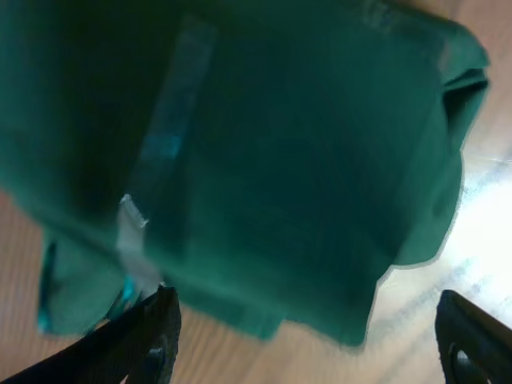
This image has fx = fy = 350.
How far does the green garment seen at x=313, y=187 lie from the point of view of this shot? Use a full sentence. From where the picture was taken, the green garment seen at x=313, y=187 is about 11.6 cm away.
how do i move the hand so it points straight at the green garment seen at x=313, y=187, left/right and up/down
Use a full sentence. Aligning the claw with the green garment seen at x=313, y=187 in the gripper frame takes 0.2 cm to the right and 2.4 cm up.
